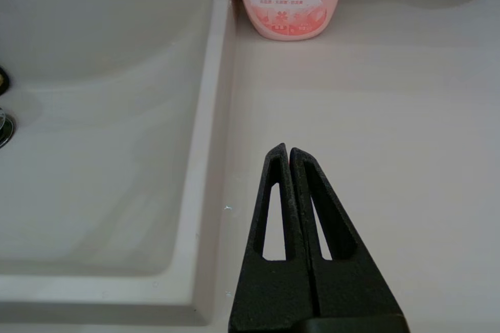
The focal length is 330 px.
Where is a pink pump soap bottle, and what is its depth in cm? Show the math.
Pixel: (289, 10)
Edges: (247, 13), (333, 13)
Size in pixels = 333 - 247 = 86 px
Real size ≈ 9.5 cm
Depth = focal length × real size / size in pixels = 330 × 9.5 / 86 = 36.5 cm
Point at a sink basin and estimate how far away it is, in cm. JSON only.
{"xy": [78, 245], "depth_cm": 31.3}
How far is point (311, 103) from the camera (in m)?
0.341
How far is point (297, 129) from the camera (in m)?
0.324
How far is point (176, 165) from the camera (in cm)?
31.6
